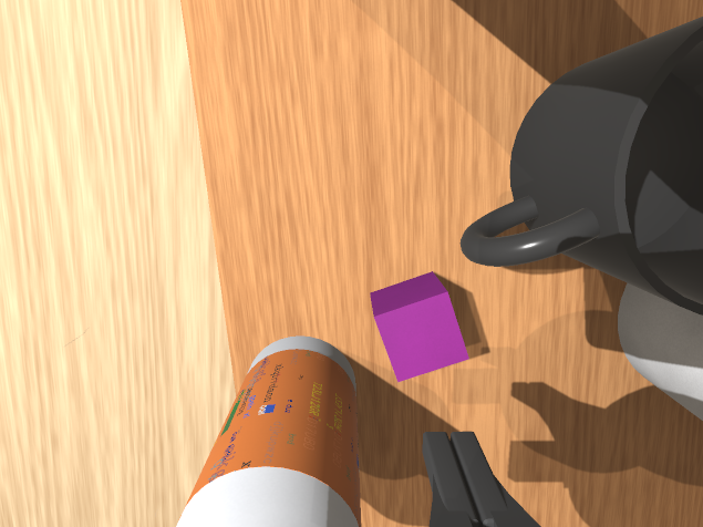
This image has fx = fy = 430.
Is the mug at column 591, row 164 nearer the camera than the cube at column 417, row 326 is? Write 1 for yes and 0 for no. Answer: 1
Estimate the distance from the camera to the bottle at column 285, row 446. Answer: Roughly 13.0 centimeters.
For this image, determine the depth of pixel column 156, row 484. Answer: Roughly 23.2 centimeters.
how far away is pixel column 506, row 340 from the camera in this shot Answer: Roughly 21.2 centimeters.
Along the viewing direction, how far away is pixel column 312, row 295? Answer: Roughly 20.6 centimeters.
